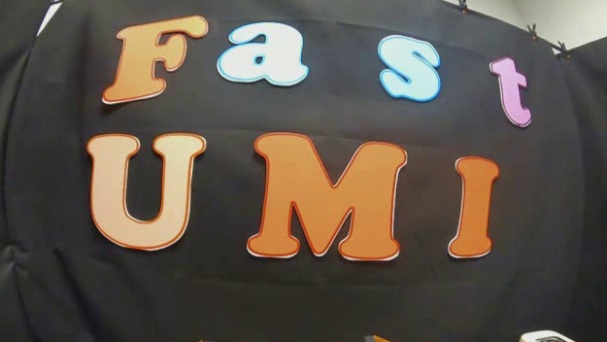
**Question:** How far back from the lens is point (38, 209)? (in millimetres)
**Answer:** 581 mm

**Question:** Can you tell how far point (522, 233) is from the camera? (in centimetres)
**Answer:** 74.0 cm

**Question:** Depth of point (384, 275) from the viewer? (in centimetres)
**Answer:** 67.1 cm

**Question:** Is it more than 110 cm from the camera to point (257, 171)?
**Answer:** no

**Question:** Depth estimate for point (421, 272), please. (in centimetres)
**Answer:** 68.4 cm

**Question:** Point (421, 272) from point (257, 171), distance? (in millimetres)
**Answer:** 479 mm

